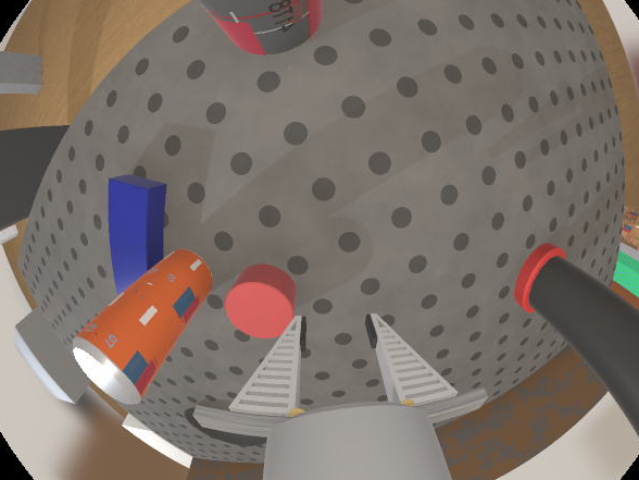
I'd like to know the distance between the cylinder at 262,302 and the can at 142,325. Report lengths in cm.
around 9.0 cm
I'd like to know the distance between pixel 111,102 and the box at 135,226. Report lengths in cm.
around 13.6 cm
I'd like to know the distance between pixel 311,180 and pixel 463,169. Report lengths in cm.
around 12.8 cm
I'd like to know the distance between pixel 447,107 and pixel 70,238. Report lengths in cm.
around 45.2 cm
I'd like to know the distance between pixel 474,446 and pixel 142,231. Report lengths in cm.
around 58.5 cm
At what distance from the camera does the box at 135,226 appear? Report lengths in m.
around 0.156 m
